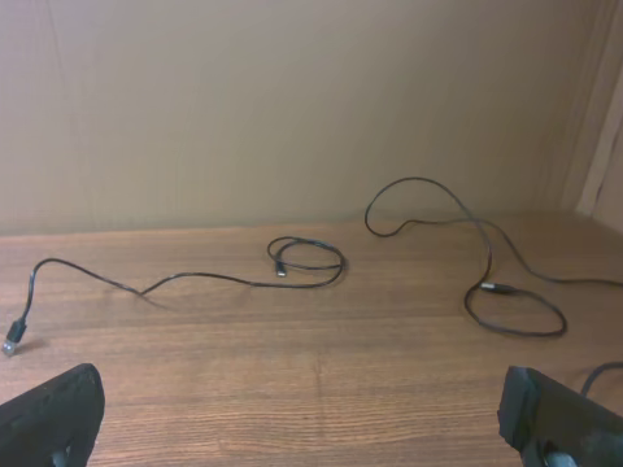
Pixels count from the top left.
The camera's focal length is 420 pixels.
Euclidean distance to the small plug at x=17, y=328 from fingertips	39.4 cm
